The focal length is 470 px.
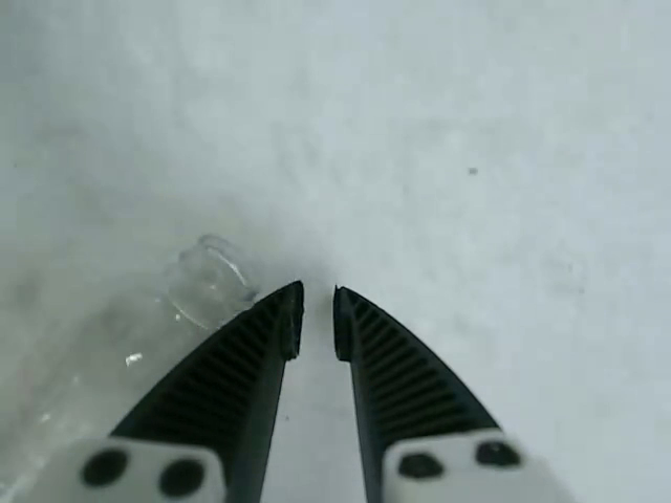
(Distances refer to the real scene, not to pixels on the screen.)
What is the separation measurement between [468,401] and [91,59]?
5.26 inches

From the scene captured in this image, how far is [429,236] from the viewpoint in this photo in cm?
14.8

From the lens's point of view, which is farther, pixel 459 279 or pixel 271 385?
pixel 459 279

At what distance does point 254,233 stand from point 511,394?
101 millimetres

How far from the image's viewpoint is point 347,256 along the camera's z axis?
148 millimetres

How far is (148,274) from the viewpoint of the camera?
14.7 cm

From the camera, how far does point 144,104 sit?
0.137m

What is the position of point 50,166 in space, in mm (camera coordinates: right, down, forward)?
(-86, -25, 139)

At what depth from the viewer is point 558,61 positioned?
13.7 cm

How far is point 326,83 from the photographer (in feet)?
0.450

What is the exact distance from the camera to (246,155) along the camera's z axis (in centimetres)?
14.1

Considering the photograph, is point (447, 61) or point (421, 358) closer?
point (421, 358)

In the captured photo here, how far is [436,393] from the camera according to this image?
95 millimetres

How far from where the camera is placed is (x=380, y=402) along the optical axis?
0.307 feet

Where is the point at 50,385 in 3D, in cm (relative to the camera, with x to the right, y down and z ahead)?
(-9.3, 4.2, 15.0)

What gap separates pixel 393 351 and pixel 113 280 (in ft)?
0.305

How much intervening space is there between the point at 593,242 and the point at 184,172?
0.422 ft

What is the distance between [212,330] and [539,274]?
0.105 m

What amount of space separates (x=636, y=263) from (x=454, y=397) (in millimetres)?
96

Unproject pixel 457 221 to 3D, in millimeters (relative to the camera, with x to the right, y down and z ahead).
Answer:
(35, -9, 147)
